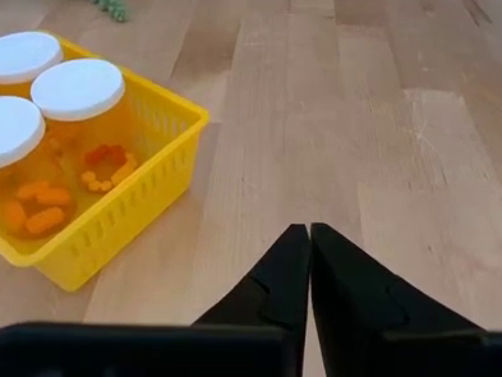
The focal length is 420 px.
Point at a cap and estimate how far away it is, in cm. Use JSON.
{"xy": [77, 90], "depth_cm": 20.8}
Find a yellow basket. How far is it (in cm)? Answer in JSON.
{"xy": [70, 254], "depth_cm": 17.9}
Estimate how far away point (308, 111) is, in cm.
31.0
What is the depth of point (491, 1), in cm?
44.7
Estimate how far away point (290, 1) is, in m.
0.432
